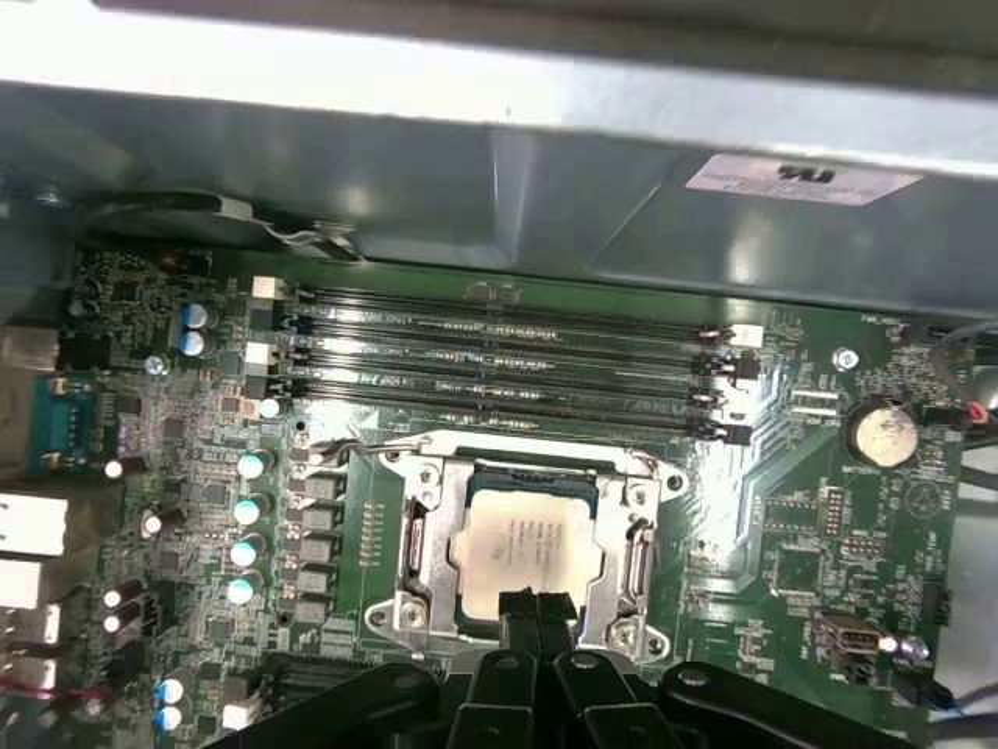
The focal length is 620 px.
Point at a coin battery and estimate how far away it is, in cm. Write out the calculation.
Pixel: (883, 433)
Edge pixels: (847, 415), (916, 449)
Apparent size = √((916 − 847)² + (449 − 415)²) = 77 px
Actual size ≈ 2.4 cm
Depth = focal length × actual size / apparent size = 620 × 2.4 / 77 = 19.3 cm
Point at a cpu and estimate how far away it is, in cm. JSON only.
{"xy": [524, 537], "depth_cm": 20.1}
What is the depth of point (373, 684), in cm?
10.7
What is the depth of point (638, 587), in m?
0.203
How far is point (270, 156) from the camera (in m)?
0.125
